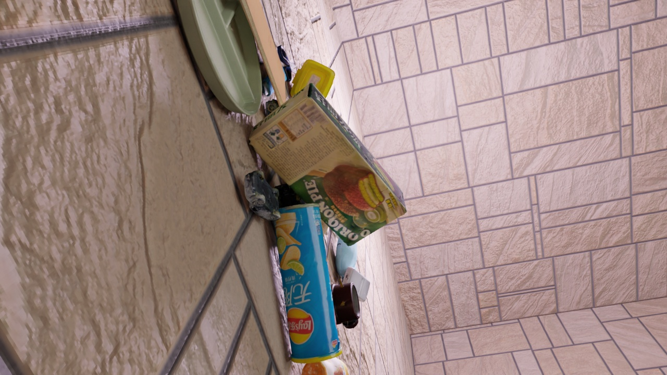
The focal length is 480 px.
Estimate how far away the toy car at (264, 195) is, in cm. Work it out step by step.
Opposite edges: (253, 171), (274, 221)
True size across the line of sight ~ 7.0 cm
Size in the image = sqrt((274 - 253)**2 + (221 - 171)**2) = 54 px
Depth = focal length * true size / size in the image = 480 * 7.0 / 54 = 62.2 cm
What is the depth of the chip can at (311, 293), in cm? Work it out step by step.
Opposite edges: (294, 205), (317, 362)
True size across the line of sight ~ 22.2 cm
Size in the image = sqrt((317 - 294)**2 + (362 - 205)**2) = 159 px
Depth = focal length * true size / size in the image = 480 * 22.2 / 159 = 67.0 cm
